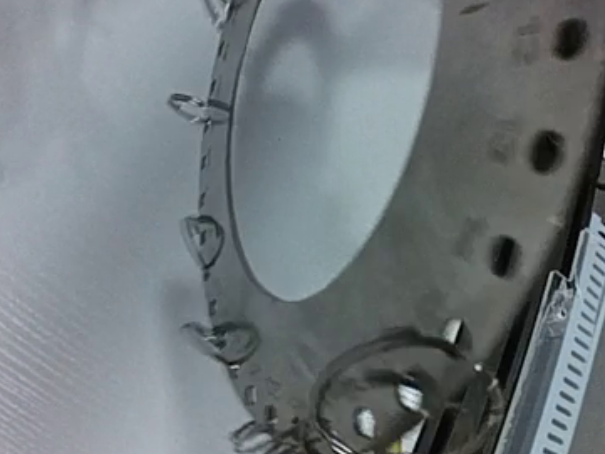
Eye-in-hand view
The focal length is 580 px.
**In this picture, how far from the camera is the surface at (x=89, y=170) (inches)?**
Approximately 10.9 in.

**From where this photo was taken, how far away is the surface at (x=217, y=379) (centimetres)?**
It's about 28.0 cm away.

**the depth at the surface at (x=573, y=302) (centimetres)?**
39.4 cm, roughly.

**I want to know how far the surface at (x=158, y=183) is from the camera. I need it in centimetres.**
It's 29.1 cm away.

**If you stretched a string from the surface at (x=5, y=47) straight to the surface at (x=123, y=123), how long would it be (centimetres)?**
7.9 cm or so.

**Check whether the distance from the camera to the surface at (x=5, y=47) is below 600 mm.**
Yes

